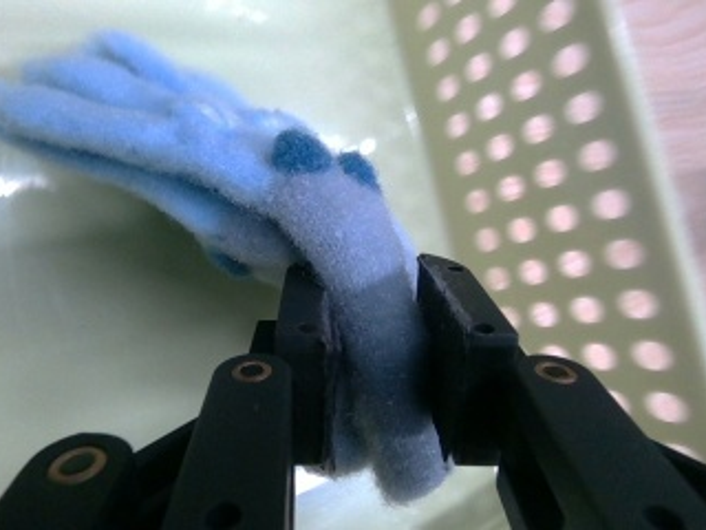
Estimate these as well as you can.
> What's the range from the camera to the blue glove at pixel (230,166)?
approx. 0.085 m
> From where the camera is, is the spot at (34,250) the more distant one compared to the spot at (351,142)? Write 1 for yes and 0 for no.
0
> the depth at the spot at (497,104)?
approx. 0.169 m
